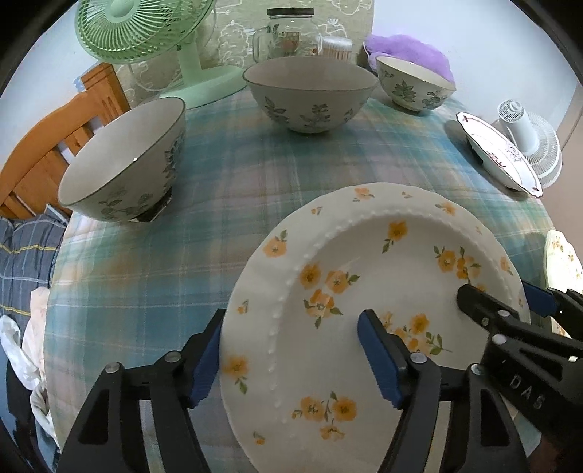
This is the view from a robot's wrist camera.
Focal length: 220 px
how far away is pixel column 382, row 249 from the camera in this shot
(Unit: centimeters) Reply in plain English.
About 12.9 cm from the camera.
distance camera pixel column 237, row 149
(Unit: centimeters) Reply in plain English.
Close to 19.9 cm.
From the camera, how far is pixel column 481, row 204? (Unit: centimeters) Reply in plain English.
Roughly 17.3 cm from the viewpoint.
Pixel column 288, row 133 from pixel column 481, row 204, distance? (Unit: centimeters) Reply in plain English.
Best guess: 22.2 cm.
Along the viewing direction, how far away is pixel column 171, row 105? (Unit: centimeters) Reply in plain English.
13.1 cm from the camera.
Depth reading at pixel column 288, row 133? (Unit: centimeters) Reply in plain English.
21.0 cm from the camera.
